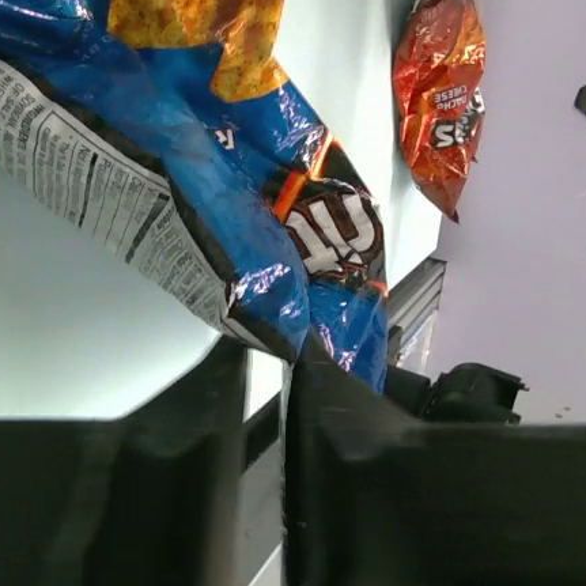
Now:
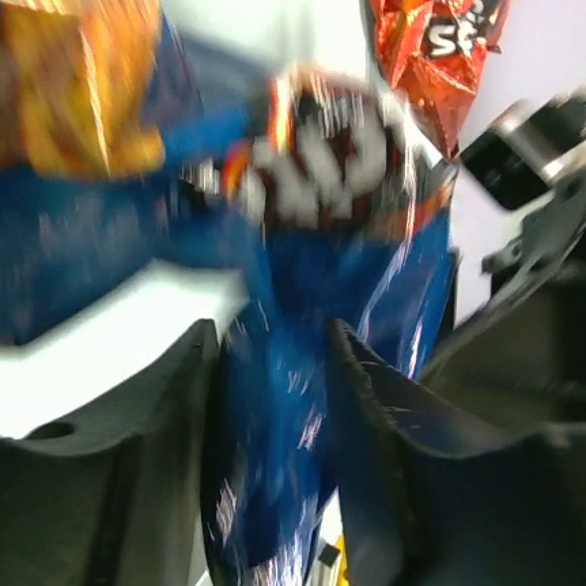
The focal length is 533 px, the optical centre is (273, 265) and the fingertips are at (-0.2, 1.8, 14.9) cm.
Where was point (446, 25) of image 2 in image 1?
[447, 125]
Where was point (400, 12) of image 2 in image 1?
[417, 114]
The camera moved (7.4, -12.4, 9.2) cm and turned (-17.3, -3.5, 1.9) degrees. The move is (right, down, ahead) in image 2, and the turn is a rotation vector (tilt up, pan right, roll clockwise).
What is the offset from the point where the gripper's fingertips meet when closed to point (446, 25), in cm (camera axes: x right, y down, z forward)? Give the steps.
In image 1: (447, 125)
Lens distortion: small
With the camera's turn undone = (447, 125) rotated by (17.3, 3.5, -1.9) degrees = (504, -82)
Disparity in y = -82 − 25 = -107 px
Pixels from centre = -82 − 265 = -347 px
Depth = (focal length × move down − pixels from centre × move ahead) ÷ disparity = (533 × (-12.4) − (-347) × 9.2) ÷ (-107) = (-6609.2 − (-3192.4)) ÷ (-107) = -3416.8 ÷ (-107) = 31.9 cm
Right of the camera = (x − centre x) × depth ÷ focal length = (446 − 273) × 31.9 ÷ 533 = 10.4 cm
Down from the camera = (y − centre y) × depth ÷ focal length = (25 − 265) × 31.9 ÷ 533 = -14.4 cm
From the fingertips = (right, down, depth) − fingertips = (10.4, -14.4, 31.9) − (-0.2, 1.8, 14.9) = (10.6, -16.2, 17.0) cm
Between the fingers? no
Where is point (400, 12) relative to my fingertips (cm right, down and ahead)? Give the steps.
In image 1: (417, 114)
Lens distortion: small
With the camera's turn undone = (417, 114) rotated by (17.3, 3.5, -1.9) degrees = (469, -95)
Disparity in y = -95 − 12 = -107 px
Pixels from centre = -95 − 265 = -360 px
Depth = (focal length × move down − pixels from centre × move ahead) ÷ disparity = (533 × (-12.4) − (-360) × 9.2) ÷ (-107) = (-6609.2 − (-3312)) ÷ (-107) = -3297.2 ÷ (-107) = 30.8 cm
Right of the camera = (x − centre x) × depth ÷ focal length = (400 − 273) × 30.8 ÷ 533 = 7.3 cm
Down from the camera = (y − centre y) × depth ÷ focal length = (12 − 265) × 30.8 ÷ 533 = -14.6 cm
From the fingertips = (right, down, depth) − fingertips = (7.3, -14.6, 30.8) − (-0.2, 1.8, 14.9) = (7.5, -16.4, 15.9) cm
Between the fingers? no
